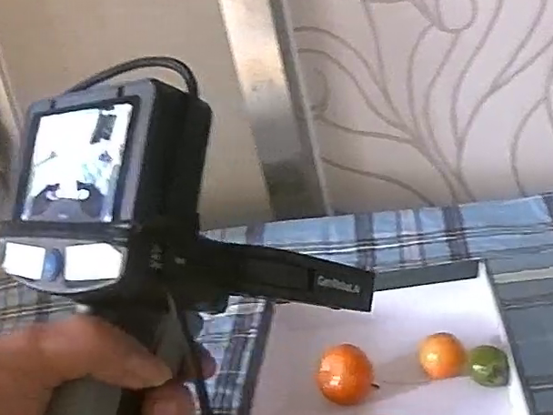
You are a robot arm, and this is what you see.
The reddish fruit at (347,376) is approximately 1.5 in in width.
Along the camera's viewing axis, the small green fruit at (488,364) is 17.0 in out.
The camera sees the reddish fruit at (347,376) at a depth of 17.2 in.
